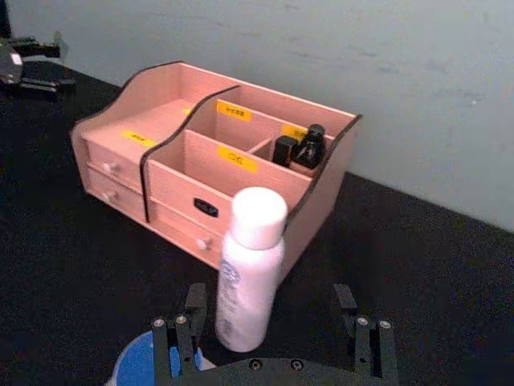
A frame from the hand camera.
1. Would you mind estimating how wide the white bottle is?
4.2 cm
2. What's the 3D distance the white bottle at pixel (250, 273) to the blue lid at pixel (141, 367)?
9.3 cm
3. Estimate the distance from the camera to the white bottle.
20.5 cm
